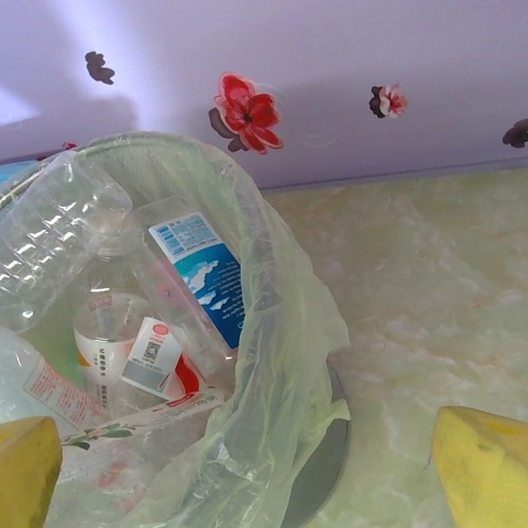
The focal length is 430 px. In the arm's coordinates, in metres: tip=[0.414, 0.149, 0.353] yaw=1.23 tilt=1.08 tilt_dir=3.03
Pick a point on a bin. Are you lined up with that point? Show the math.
Bin: pixel (282, 431)
Going straight down, the gripper lands at: (410, 518)
Gap right in the image: about -0.016 m
Gap up in the image: about 0.017 m
Image right, in the arm's axes = (cos(yaw), sin(yaw)) = (cos(1.23), sin(1.23)) = (0.334, 0.942)
Image up, in the arm's axes = (-sin(yaw), cos(yaw)) = (-0.942, 0.334)
Move = gap right * image right + gap up * image up = -0.016 * (0.334, 0.942) + 0.017 * (-0.942, 0.334) = (-0.021, -0.009) m
Target = tip + move = (0.414, 0.149) + (-0.021, -0.009) = (0.393, 0.140) m
Length of the move = sqrt((-0.021)^2 + (-0.009)^2) = 0.023 m
Lined up (within 0.02 m)? 0.023 >= 0.02, so no
